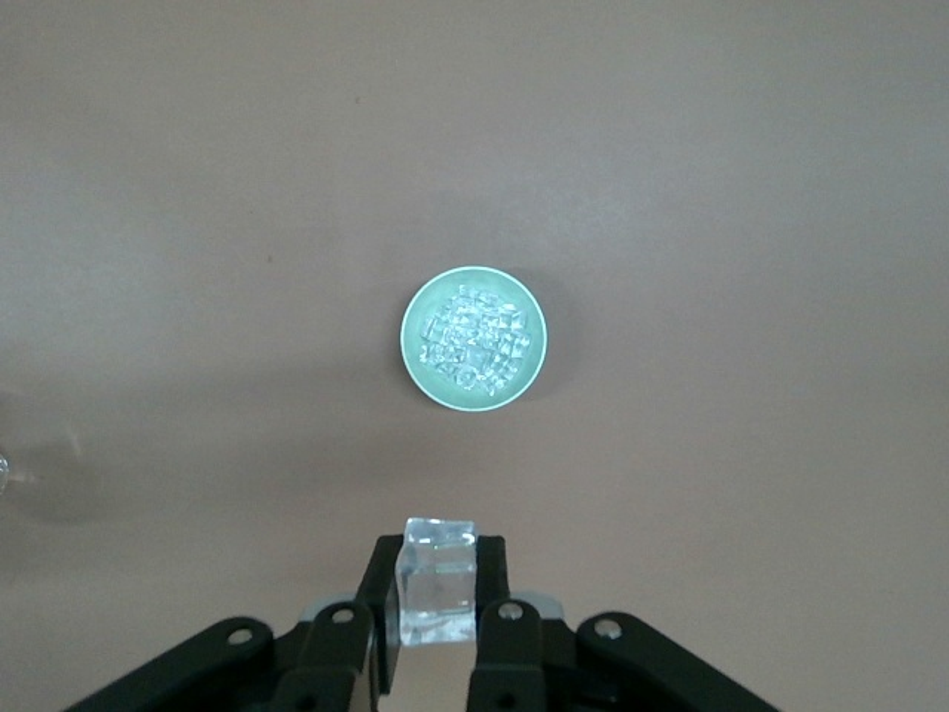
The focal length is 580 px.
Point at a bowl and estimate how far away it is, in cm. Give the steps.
Location: (485, 282)
Opposite edges: (401, 338), (546, 338)
Apparent size = 546 - 401 = 145 px
True size: about 13.5 cm
Depth = focal length * true size / apparent size = 580 * 13.5 / 145 = 54.0 cm
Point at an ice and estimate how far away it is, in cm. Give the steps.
Location: (436, 567)
Opposite edges: (397, 581), (474, 583)
Apparent size = sqrt((474 - 397)^2 + (583 - 581)^2) = 77 px
True size: about 1.9 cm
Depth = focal length * true size / apparent size = 580 * 1.9 / 77 = 14.3 cm
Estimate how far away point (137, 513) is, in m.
0.604
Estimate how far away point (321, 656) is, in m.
0.102
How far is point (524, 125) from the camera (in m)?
0.551
